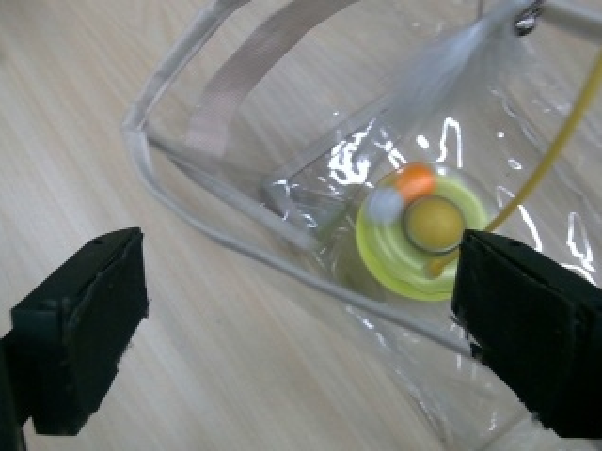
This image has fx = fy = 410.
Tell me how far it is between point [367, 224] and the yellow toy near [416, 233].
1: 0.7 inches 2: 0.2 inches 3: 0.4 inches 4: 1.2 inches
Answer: 4
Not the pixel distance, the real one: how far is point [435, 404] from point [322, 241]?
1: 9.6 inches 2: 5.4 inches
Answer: 2
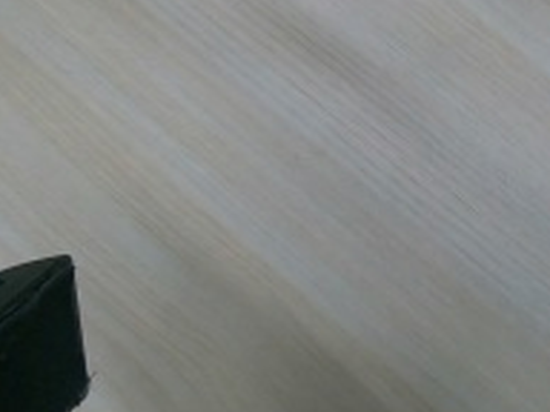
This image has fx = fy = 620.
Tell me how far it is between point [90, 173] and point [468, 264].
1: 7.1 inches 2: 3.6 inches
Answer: 2
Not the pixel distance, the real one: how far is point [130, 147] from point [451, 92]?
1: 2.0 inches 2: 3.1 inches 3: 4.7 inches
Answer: 2
